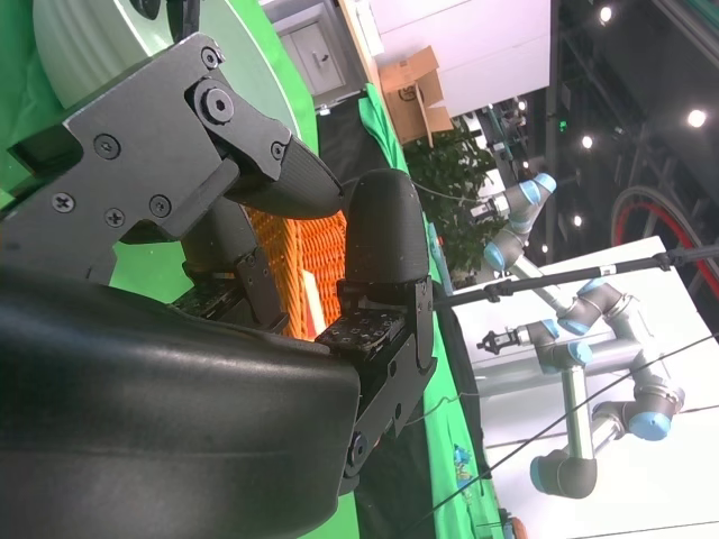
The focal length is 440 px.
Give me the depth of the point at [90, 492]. 6.3 centimeters from the camera.
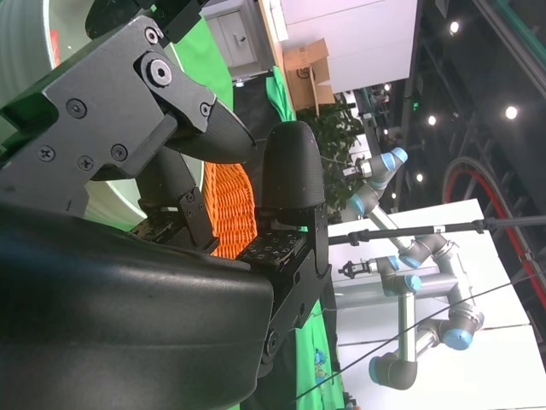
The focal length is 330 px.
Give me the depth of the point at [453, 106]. 541.9 centimeters from the camera.
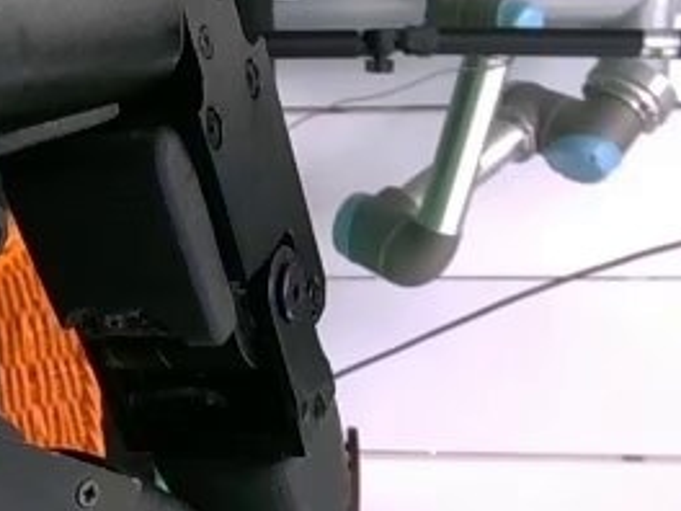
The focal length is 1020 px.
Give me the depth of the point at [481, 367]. 229.1 centimeters from the camera.
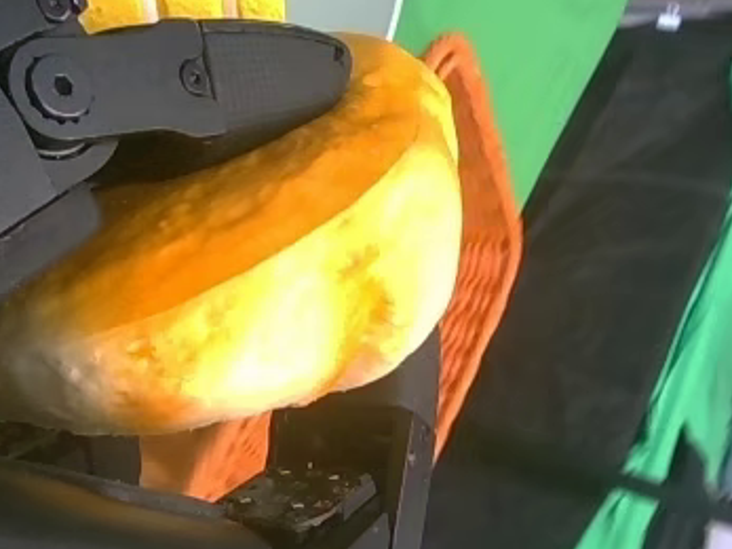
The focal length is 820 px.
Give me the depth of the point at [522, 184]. 74.9 centimeters from the camera.
